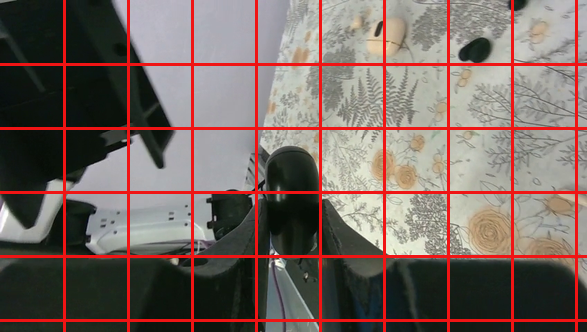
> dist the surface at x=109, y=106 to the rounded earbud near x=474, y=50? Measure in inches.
Roughly 11.8 in in a straight line.
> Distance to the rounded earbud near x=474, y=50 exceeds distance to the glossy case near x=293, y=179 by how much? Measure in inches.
Something like 5.5 in.
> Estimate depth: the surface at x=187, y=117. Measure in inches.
Somewhere near 29.5 in.
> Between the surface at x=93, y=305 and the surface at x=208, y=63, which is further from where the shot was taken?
Farther: the surface at x=208, y=63
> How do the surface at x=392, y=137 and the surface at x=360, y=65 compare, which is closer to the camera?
It's the surface at x=392, y=137.
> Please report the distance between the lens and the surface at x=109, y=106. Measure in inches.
Roughly 8.2 in.
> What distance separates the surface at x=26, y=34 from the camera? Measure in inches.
I'd estimate 6.8 in.
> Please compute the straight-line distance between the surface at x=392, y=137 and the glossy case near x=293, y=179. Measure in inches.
Straight line: 10.5 in.
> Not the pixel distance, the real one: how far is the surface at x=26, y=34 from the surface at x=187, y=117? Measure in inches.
Approximately 23.2 in.
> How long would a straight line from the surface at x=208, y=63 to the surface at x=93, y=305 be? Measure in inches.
About 30.2 in apart.
